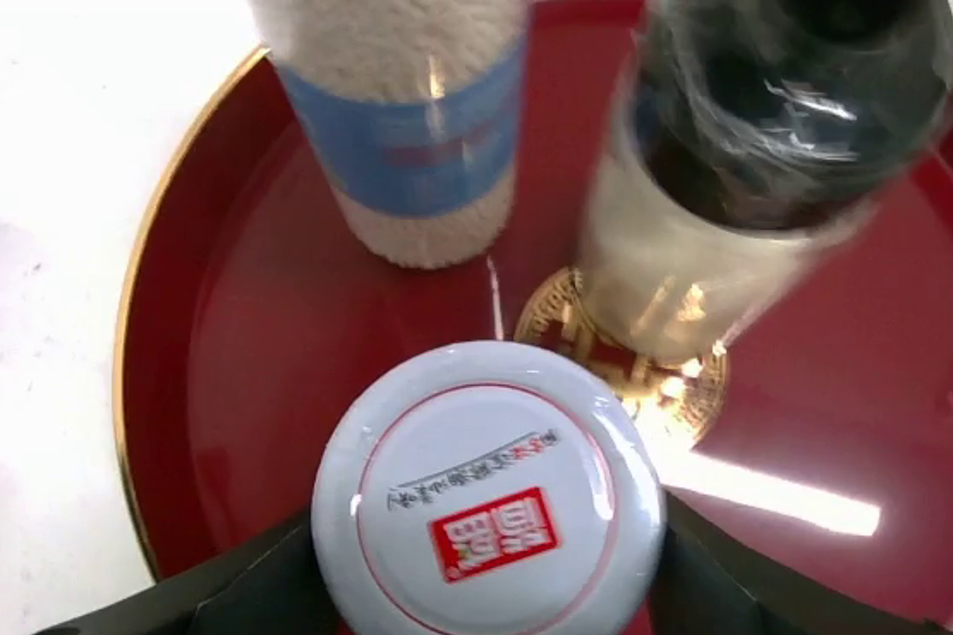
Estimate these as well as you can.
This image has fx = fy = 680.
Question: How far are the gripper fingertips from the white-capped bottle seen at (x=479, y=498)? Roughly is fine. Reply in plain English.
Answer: The gap between the jaw tips and the white-capped bottle seen at (x=479, y=498) is about 0.04 m.

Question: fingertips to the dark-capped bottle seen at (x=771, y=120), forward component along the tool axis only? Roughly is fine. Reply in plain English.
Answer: In the gripper's forward direction, the gap from the tips to the dark-capped bottle seen at (x=771, y=120) measures 0.03 m.

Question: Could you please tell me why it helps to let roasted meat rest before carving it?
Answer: Resting helps the meat keep more of its juices when it is cut.

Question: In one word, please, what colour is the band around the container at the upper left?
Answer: Blue

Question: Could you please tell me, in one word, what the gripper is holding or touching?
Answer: Bottle

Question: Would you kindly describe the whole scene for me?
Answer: Three containers are grouped together on a shiny, dark red tray with a gold rim and a gold emblem. One has a white top with a printed logo, another has a dark cap, and the third looks to be filled with pale grains. A white surface is visible to the left of the tray.

